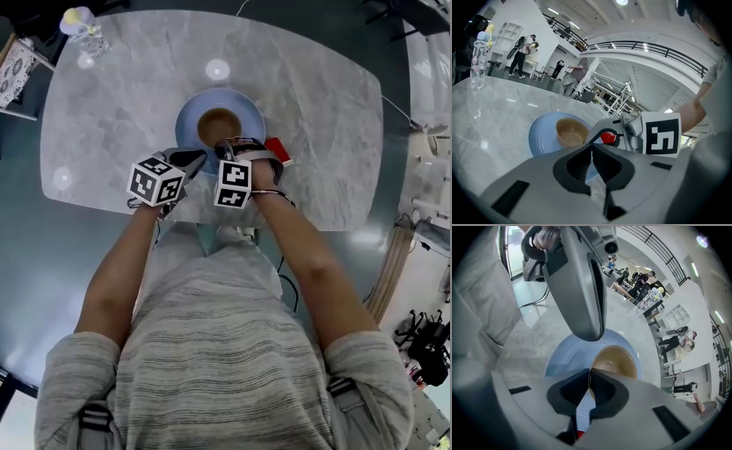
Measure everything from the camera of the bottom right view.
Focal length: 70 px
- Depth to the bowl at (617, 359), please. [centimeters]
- 14.5 centimeters
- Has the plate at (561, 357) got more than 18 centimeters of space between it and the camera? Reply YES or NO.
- NO
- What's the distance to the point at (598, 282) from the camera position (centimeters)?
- 6.7 centimeters
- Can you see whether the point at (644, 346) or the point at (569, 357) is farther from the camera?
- the point at (644, 346)
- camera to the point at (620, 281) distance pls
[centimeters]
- 287.2 centimeters
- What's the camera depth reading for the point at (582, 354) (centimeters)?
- 15.3 centimeters
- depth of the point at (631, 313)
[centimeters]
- 37.0 centimeters
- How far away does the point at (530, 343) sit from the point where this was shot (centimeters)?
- 11.9 centimeters
